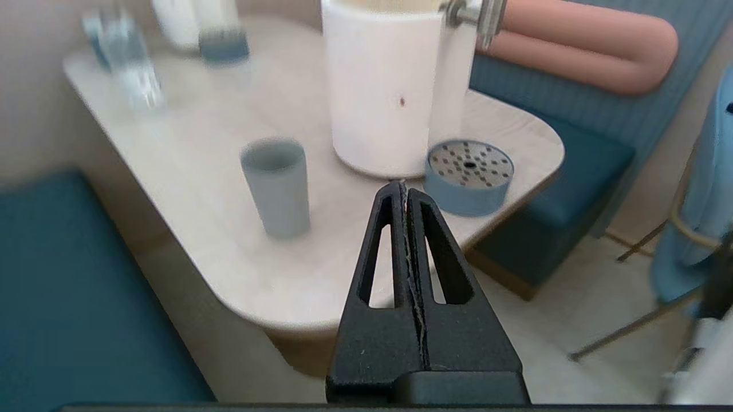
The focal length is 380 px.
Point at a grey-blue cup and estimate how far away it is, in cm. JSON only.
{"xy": [276, 186], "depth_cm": 43.5}
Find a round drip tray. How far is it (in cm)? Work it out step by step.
Pixel: (470, 176)
Edges: (425, 171), (510, 185)
Size in pixels = √((510 - 425)² + (185 - 171)²) = 86 px
True size ≈ 11.6 cm
Depth = focal length · true size / size in pixels = 380 · 11.6 / 86 = 51.3 cm
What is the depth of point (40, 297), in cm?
81.5
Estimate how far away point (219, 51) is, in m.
0.999
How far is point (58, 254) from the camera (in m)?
0.909
